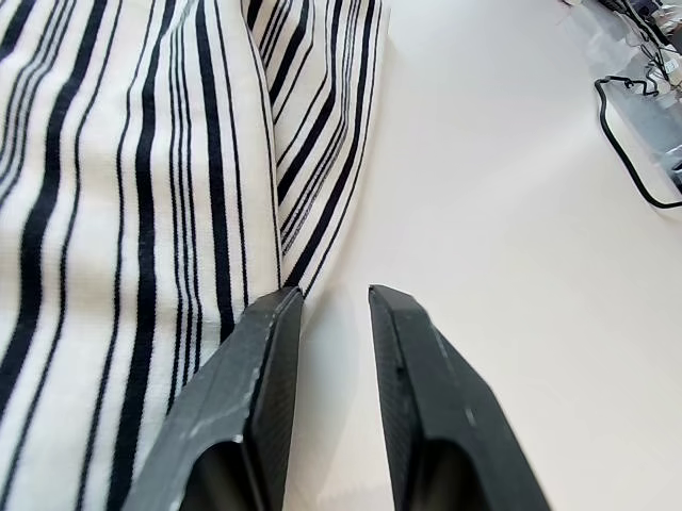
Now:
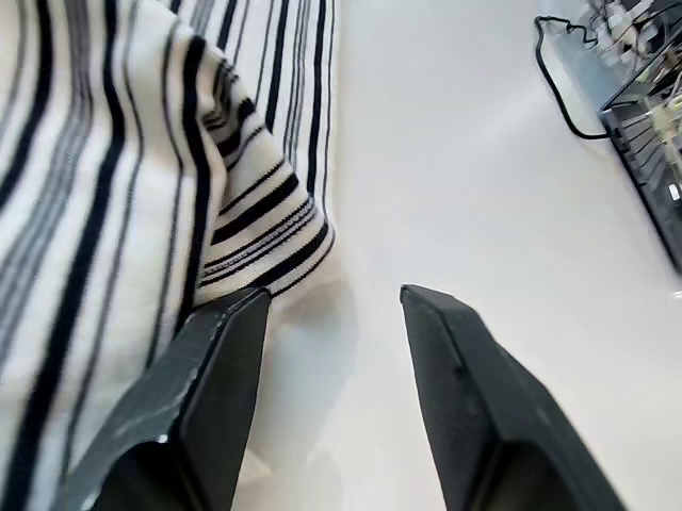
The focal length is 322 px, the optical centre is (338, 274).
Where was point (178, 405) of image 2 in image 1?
on the gripper
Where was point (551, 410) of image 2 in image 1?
on the gripper
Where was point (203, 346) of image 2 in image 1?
on the gripper
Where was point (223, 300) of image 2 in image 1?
on the gripper
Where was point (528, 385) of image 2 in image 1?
on the gripper
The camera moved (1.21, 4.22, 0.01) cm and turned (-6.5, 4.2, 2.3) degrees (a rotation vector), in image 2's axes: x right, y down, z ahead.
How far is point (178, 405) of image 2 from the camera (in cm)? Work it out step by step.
Same point in image 1: it moves with the camera, so can't triangulate
Estimated depth ~ 5.4 cm
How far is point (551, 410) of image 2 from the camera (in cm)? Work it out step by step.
Same point in image 1: it moves with the camera, so can't triangulate
Estimated depth ~ 5.5 cm
